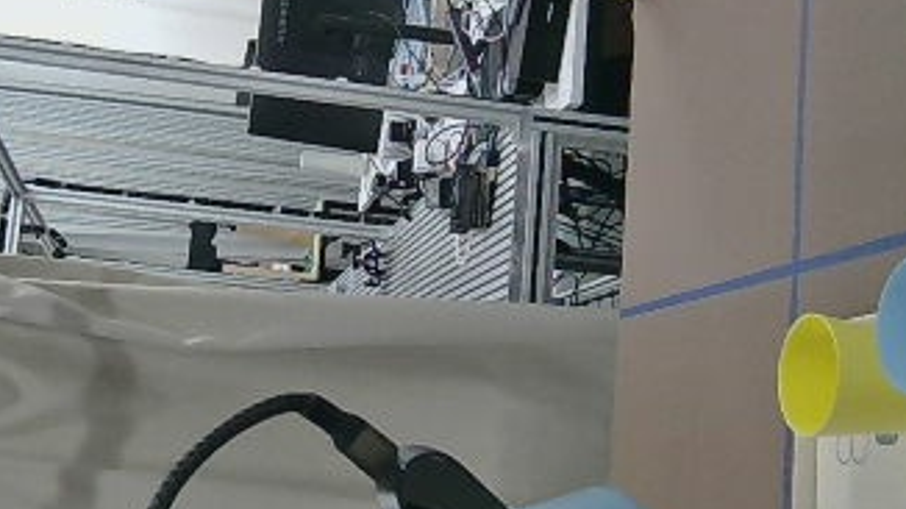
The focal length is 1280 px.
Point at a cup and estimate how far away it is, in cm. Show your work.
Pixel: (835, 388)
Endpoints: (867, 318), (867, 432)
Span in pixels = 432 - 318 = 114 px
Real span ≈ 6.9 cm
Distance from the camera = focal length · real span / span in pixels = 1280 · 6.9 / 114 = 77.5 cm
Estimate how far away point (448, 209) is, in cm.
245.0
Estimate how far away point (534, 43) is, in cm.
213.3
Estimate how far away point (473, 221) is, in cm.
223.1
